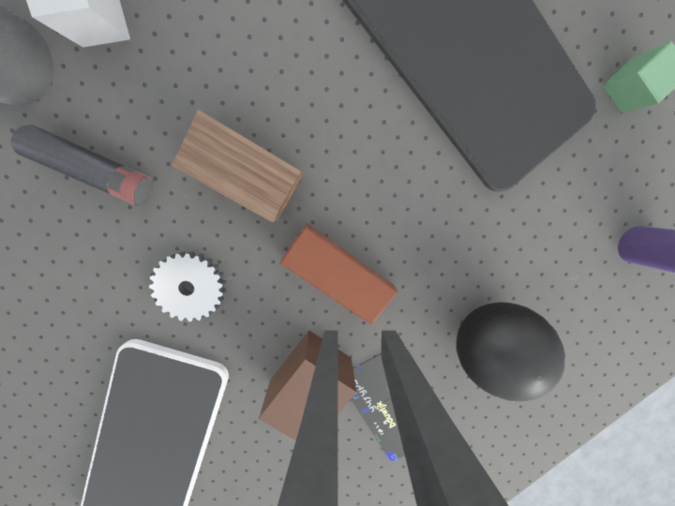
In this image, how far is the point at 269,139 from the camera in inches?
6.88

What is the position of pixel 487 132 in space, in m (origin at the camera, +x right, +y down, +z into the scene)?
(0.088, -0.071, 0.171)

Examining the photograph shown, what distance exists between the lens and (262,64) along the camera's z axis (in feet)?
0.546

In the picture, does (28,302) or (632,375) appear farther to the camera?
(632,375)

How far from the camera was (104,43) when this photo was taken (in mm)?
161

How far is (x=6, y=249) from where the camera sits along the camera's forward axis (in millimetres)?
182

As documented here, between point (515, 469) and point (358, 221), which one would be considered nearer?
point (358, 221)

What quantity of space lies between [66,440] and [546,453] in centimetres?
36.3

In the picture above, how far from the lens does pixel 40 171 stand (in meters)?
0.174

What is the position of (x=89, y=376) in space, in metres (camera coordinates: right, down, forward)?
(-0.172, 0.085, 0.202)

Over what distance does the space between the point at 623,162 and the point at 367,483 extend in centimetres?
29.0

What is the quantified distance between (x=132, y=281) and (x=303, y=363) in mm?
124

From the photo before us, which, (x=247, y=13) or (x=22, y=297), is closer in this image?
(x=247, y=13)

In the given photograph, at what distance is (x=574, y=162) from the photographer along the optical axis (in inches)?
7.25

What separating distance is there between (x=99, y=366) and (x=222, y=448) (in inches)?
4.12

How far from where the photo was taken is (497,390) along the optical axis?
0.160 m

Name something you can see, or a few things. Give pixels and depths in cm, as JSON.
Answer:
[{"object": "ball", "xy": [510, 351], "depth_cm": 15.3}, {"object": "block", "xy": [338, 274], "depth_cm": 17.6}, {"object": "battery", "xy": [82, 164], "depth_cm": 15.7}, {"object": "gear", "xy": [176, 290], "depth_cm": 18.4}, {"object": "phone", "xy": [485, 78], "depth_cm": 16.5}]

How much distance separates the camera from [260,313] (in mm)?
197
